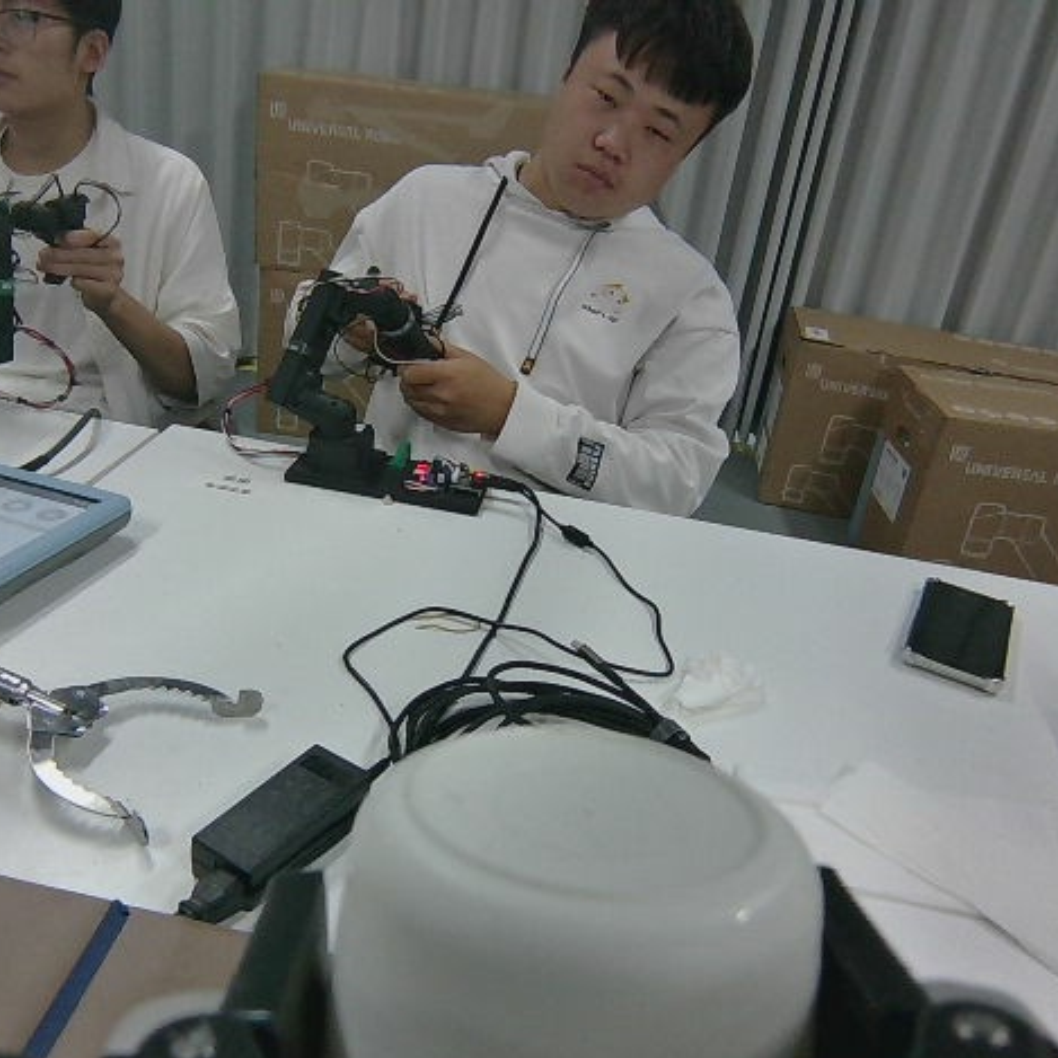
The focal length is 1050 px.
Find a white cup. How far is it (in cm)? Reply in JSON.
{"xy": [576, 907], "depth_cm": 10.5}
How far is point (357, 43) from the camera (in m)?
2.984
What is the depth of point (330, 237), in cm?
277.0
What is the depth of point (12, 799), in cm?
62.2
